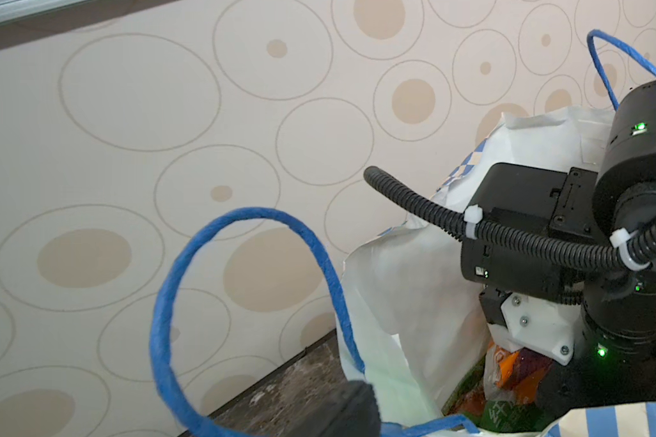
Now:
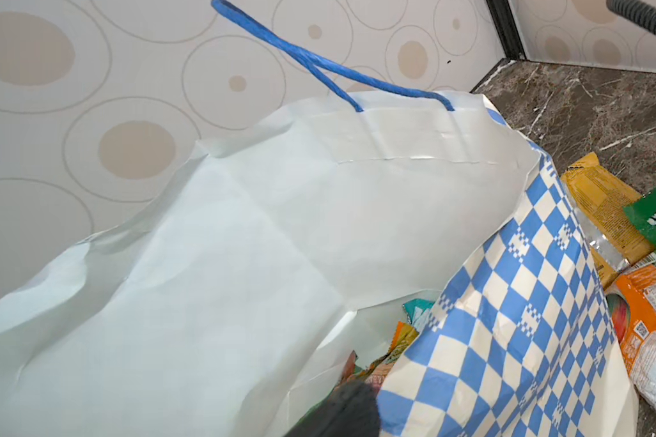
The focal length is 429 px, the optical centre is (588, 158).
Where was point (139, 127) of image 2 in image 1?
[419, 84]
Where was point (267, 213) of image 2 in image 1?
hidden
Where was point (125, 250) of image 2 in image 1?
[449, 180]
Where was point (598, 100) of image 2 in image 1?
out of view
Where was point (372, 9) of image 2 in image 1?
[589, 30]
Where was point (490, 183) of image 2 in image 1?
out of view
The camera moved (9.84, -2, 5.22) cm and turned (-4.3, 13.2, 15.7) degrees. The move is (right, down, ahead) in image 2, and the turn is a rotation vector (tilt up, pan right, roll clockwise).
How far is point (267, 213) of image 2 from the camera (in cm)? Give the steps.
In image 1: hidden, so can't triangulate
Depth ≈ 32.6 cm
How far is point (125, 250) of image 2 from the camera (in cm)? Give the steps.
In image 1: (449, 180)
Lens distortion: small
Corrected for the turn = (449, 180) rotated by (4.3, -13.2, -15.7) degrees = (339, 204)
Parallax in x = 339 - 125 = 214 px
Pixels from centre = 339 - 588 = -249 px
Depth = (focal length * move right - pixels from centre * move ahead) / parallax = (429 * 9.84 - (-249) * 5.22) / 214 = (4221.36 - (-1299.78)) / 214 = 5521.14 / 214 = 25.8 cm
